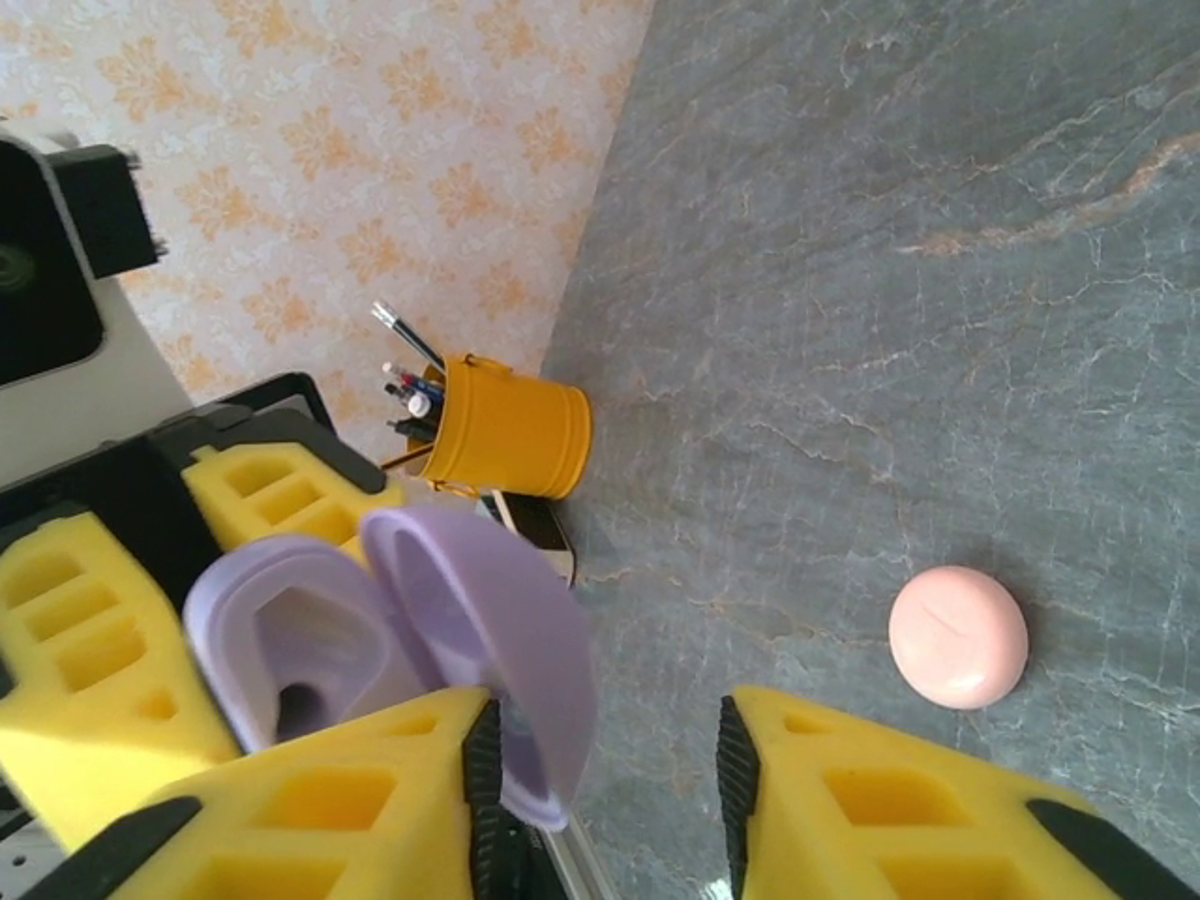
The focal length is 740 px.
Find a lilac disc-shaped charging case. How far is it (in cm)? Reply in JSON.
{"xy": [501, 627], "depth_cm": 8.5}
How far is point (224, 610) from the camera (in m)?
0.084
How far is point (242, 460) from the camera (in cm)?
13.8
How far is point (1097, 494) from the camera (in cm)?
23.9
